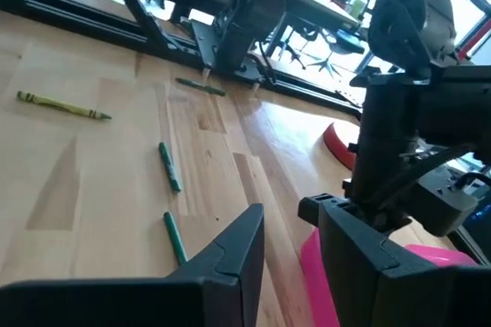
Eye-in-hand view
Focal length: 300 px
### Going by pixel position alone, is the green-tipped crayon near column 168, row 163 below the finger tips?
No

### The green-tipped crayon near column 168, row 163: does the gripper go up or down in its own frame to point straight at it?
Down

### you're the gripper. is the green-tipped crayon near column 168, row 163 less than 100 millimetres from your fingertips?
No

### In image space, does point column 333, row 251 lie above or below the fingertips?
Below

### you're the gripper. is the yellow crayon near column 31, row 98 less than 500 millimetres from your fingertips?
Yes

